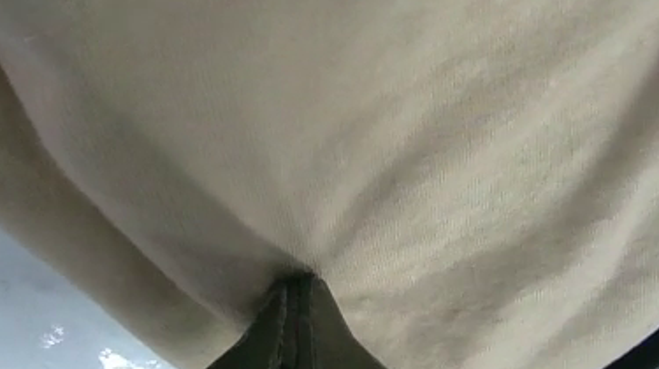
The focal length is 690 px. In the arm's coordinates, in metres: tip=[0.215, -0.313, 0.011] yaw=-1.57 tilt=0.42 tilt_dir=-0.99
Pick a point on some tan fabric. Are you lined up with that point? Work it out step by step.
Tan fabric: at (492, 55)
Spot straight below the gripper: (290, 281)
Offset right in the image: about 0.042 m
Offset up in the image: about 0.048 m
Image right, in the arm's axes = (cos(yaw), sin(yaw)) = (cos(-1.57), sin(-1.57)) = (0.001, -1.000)
Image up, in the arm's axes = (-sin(yaw), cos(yaw)) = (1.000, 0.001)
Move = offset right * image right + offset up * image up = 0.042 * (0.001, -1.000) + 0.048 * (1.000, 0.001) = (0.048, -0.042) m
Target = tip + move = (0.215, -0.313) + (0.048, -0.042) = (0.263, -0.355) m
Distance to move = sqrt(0.048^2 + (-0.042)^2) = 0.064 m
Lined up (within 0.02 m)? 0.064 >= 0.02, so no
